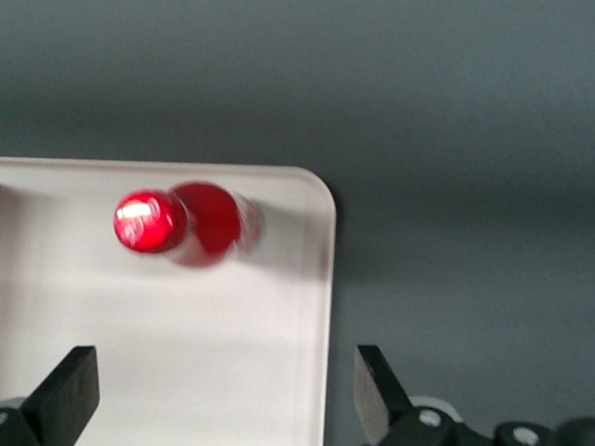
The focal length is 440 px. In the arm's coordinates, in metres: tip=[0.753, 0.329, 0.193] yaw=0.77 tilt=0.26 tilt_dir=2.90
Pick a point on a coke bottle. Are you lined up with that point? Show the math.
Coke bottle: at (185, 221)
Spot straight below the gripper: (274, 291)
Gap right in the image ≈ -0.023 m
Gap up in the image ≈ 0.049 m
Image right, in the arm's axes = (cos(yaw), sin(yaw)) = (cos(0.77), sin(0.77)) = (0.718, 0.696)
Image up, in the arm's axes = (-sin(yaw), cos(yaw)) = (-0.696, 0.718)
Move = gap right × image right + gap up × image up = -0.023 × (0.718, 0.696) + 0.049 × (-0.696, 0.718) = (-0.051, 0.019) m
Target = tip + move = (0.753, 0.329) + (-0.051, 0.019) = (0.702, 0.348) m
Length of the move = √((-0.051)² + 0.019²) = 0.054 m
Lined up (within 0.02 m)? 0.054 ≥ 0.02, so no
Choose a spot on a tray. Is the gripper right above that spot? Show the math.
Tray: at (165, 385)
Spot straight below the gripper: (274, 291)
Gap right in the image ≈ -0.092 m
Gap up in the image ≈ -0.076 m
Image right, in the arm's axes = (cos(yaw), sin(yaw)) = (cos(0.77), sin(0.77)) = (0.718, 0.696)
Image up, in the arm's axes = (-sin(yaw), cos(yaw)) = (-0.696, 0.718)
Move = gap right × image right + gap up × image up = -0.092 × (0.718, 0.696) + (-0.076) × (-0.696, 0.718) = (-0.013, -0.119) m
Target = tip + move = (0.753, 0.329) + (-0.013, -0.119) = (0.740, 0.210) m
Length of the move = √((-0.013)² + (-0.119)²) = 0.120 m
Lined up (within 0.02 m)? 0.120 ≥ 0.02, so no
